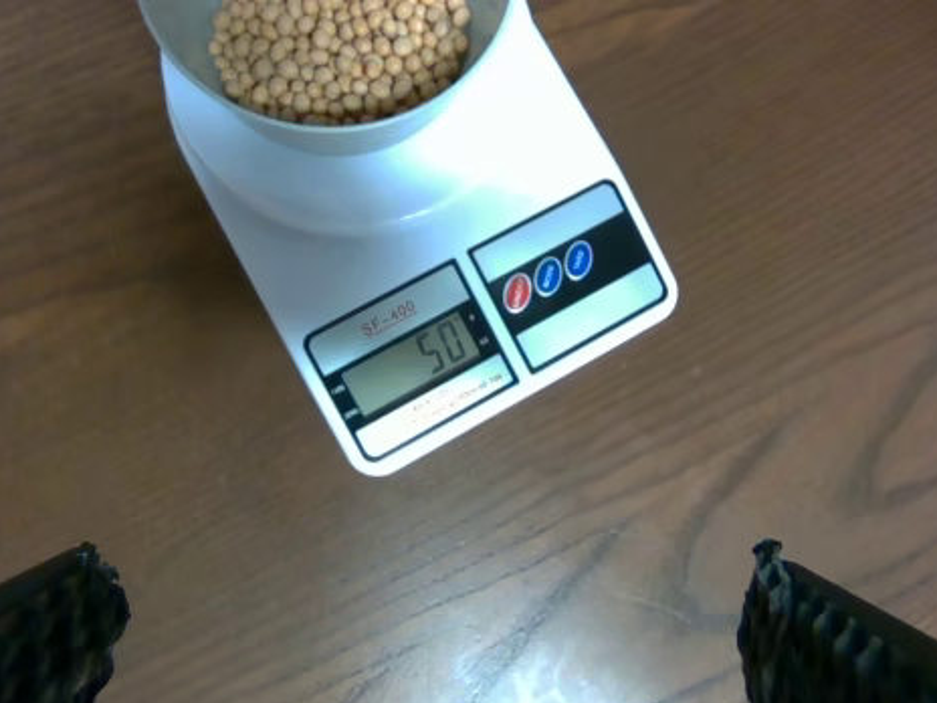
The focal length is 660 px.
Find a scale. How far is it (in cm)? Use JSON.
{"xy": [453, 259], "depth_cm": 25.8}
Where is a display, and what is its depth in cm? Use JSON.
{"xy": [439, 350], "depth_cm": 25.8}
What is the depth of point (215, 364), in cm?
26.7
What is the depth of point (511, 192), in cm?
26.2
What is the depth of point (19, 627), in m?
0.07
